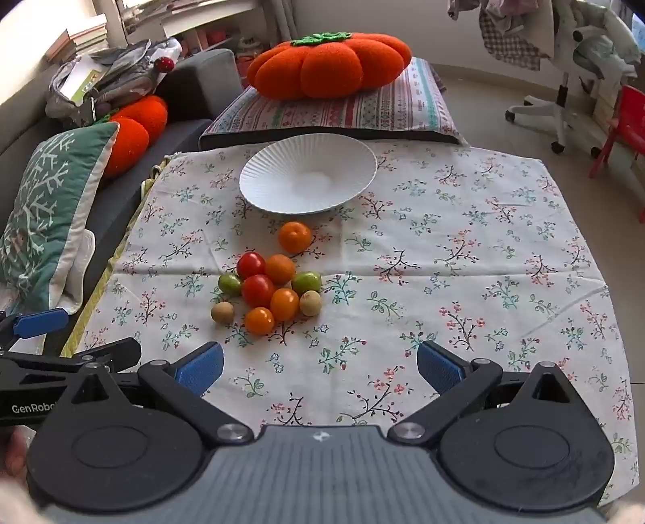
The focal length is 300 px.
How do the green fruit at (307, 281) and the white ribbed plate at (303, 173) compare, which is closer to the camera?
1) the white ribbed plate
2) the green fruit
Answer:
2) the green fruit
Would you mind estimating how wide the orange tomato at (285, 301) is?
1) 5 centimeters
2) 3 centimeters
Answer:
2) 3 centimeters
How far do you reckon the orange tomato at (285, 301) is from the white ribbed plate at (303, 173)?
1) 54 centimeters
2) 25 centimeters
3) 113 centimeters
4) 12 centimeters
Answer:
2) 25 centimeters
